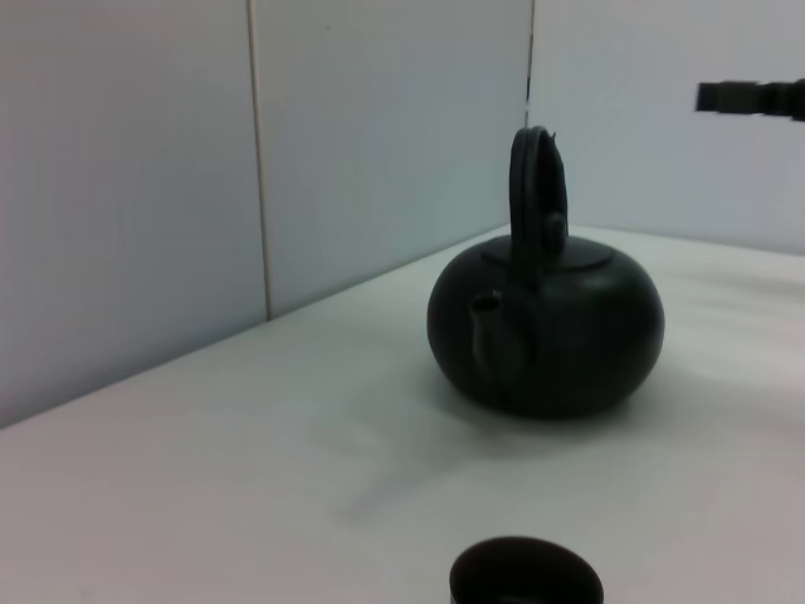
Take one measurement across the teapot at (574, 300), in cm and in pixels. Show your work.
Real span ≈ 11.7 cm
Edges: (473, 245), (660, 346)
Apparent span = √((660 − 473)² + (346 − 245)²) = 213 px
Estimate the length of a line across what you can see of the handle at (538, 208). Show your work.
Real span ≈ 7.4 cm
Edges: (536, 126), (540, 266)
Apparent span = √((540 − 536)² + (266 − 126)²) = 140 px
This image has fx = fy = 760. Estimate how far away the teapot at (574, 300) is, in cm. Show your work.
Depth = focal length × real span ÷ apparent span = 760 × 11.7 ÷ 213 = 41.7 cm
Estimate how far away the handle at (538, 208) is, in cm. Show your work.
Depth = focal length × real span ÷ apparent span = 760 × 7.4 ÷ 140 = 40.2 cm
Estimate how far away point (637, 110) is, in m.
0.778
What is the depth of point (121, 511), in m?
0.351
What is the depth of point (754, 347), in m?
0.520
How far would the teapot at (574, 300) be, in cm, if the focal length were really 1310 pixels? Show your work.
Depth = focal length × real span ÷ apparent span = 1310 × 11.7 ÷ 213 = 72.0 cm
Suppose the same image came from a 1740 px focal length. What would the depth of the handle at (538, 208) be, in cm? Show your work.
Depth = focal length × real span ÷ apparent span = 1740 × 7.4 ÷ 140 = 92.0 cm
